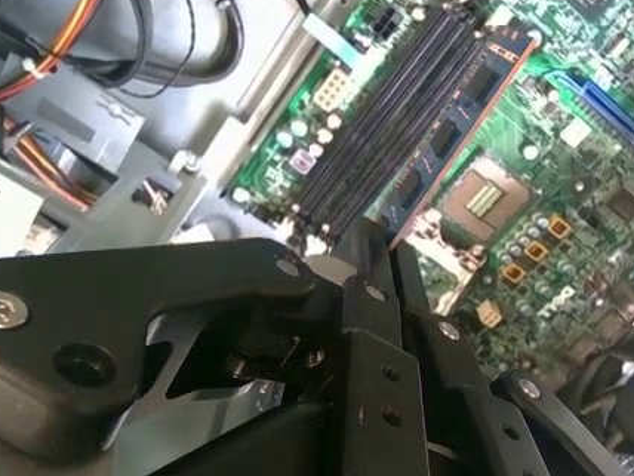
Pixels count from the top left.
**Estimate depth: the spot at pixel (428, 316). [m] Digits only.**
0.122

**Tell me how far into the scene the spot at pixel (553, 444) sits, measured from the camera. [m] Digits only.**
0.099

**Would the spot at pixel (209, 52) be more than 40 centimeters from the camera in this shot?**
no

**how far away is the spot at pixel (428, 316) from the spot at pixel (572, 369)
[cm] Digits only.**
29.5

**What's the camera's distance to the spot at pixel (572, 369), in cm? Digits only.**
37.0

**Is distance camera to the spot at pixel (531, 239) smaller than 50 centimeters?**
yes

